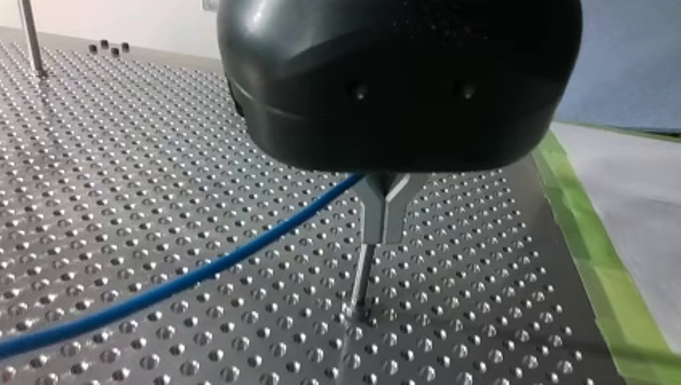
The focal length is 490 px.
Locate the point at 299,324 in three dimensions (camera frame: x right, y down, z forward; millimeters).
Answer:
(-26, 67, 277)

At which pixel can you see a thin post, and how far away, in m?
[362,278], 0.278 m

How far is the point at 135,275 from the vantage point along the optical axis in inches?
11.59

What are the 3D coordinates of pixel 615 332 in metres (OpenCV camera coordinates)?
(0.169, 0.078, 0.306)

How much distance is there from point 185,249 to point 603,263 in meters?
0.305

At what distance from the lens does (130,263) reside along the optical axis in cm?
30.2

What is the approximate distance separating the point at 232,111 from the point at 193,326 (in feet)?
1.043

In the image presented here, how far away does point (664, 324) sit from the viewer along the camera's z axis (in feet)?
1.054

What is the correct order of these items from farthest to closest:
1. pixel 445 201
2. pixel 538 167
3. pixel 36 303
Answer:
pixel 538 167, pixel 445 201, pixel 36 303

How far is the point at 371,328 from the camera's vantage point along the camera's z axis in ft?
0.926

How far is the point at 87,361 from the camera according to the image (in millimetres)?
239

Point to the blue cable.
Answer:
(185, 278)

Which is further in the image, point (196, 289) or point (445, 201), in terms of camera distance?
point (445, 201)

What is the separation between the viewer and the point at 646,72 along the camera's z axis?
764 millimetres

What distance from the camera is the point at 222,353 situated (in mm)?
253

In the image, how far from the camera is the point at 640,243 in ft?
1.354

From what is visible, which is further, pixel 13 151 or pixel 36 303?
pixel 13 151

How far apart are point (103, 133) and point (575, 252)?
0.419m

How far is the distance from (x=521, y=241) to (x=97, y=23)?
1117 mm
